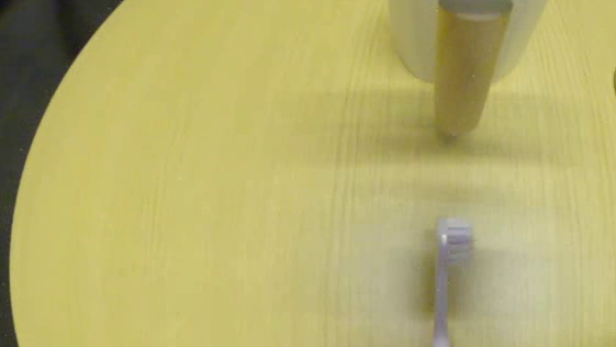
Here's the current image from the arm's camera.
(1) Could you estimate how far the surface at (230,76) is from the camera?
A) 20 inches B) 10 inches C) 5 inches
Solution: B
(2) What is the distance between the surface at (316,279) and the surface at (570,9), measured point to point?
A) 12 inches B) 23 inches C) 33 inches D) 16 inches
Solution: A
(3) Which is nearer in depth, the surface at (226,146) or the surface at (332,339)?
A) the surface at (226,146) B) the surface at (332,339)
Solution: B
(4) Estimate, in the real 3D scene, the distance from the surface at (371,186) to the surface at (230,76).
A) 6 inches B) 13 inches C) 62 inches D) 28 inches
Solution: A
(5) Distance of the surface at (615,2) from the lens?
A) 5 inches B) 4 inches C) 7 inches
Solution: C
